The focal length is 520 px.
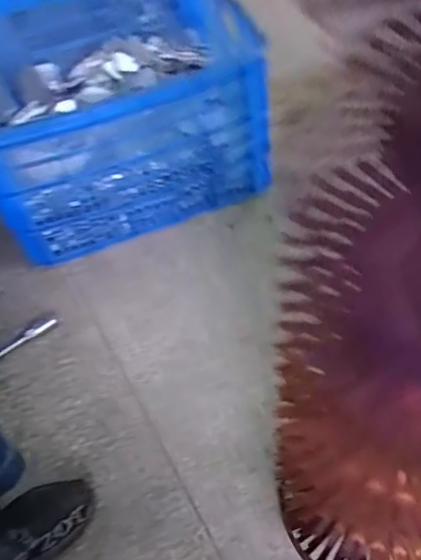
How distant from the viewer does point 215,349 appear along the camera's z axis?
846 millimetres

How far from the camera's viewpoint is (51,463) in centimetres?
75.4

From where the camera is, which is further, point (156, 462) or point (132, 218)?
point (132, 218)

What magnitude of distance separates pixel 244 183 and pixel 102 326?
1.209 feet

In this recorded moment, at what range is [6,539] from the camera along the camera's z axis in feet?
2.00

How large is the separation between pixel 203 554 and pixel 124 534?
0.11m

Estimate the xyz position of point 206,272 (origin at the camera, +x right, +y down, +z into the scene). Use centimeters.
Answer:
(-0.3, -0.7, 95.4)

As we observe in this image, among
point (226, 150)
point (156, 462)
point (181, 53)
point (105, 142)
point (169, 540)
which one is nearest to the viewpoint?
point (169, 540)

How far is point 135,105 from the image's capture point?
0.86 m

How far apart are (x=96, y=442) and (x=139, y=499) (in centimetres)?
11.2

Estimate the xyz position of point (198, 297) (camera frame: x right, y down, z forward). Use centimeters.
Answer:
(-1.8, 3.6, 92.1)

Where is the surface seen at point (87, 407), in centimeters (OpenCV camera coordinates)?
(-18.7, 19.8, 80.6)

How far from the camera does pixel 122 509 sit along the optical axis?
700 mm

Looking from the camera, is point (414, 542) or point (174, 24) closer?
point (414, 542)

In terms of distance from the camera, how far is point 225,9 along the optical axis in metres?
1.19

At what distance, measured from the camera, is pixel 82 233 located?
3.164ft

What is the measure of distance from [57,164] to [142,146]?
130 mm

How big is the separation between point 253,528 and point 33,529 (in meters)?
0.28

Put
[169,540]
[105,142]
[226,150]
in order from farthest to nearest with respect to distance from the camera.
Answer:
[226,150], [105,142], [169,540]

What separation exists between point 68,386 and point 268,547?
0.40 meters

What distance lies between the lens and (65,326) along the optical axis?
892 mm

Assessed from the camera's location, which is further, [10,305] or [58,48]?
[58,48]

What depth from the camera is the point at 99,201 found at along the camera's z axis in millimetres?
928
